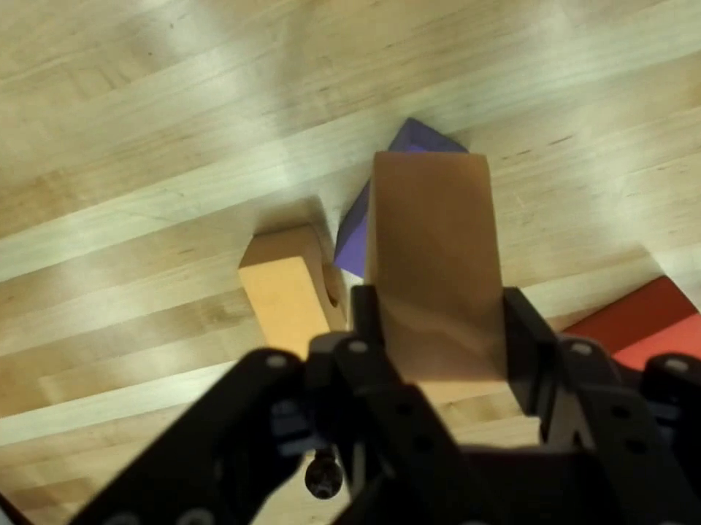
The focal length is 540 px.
20 centimetres: is the light-orange block @ (285, 299) farther than that from the camera? -> yes
Would you say the spot at pixel (237, 418) lies more than 5.1 centimetres from where the camera is? -> yes
Between the red block @ (666, 329) and the tan-orange block @ (433, 225), how far is it? -> Going straight from the tan-orange block @ (433, 225) to the red block @ (666, 329) covers 18.8 centimetres.
How much deeper does the red block @ (666, 329) sit in the image than the tan-orange block @ (433, 225)? -> The range offset of the red block @ (666, 329) beyond the tan-orange block @ (433, 225) is 11.9 centimetres.
Check whether the distance from the camera to the purple block @ (353, 244) exceeds 11 centimetres. -> yes
Tell me: the spot at pixel (608, 362) or the spot at pixel (286, 142), which is nearer the camera? -> Comparing the spot at pixel (608, 362) with the spot at pixel (286, 142), the nearer to the camera is the spot at pixel (608, 362).
